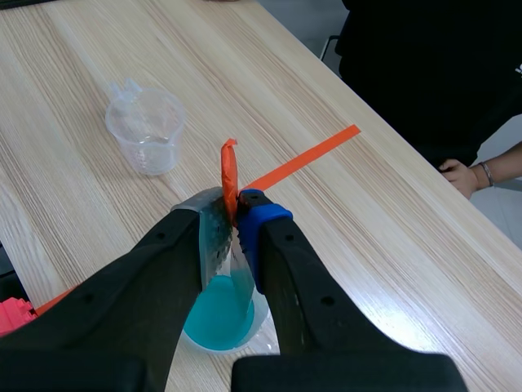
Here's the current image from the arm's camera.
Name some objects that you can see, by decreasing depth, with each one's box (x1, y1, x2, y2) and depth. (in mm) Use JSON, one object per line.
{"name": "orange tape strip", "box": [245, 125, 361, 191], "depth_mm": 512}
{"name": "clear plastic measuring cup", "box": [105, 79, 185, 175], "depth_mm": 470}
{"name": "pink plastic object", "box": [0, 298, 37, 336], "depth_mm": 325}

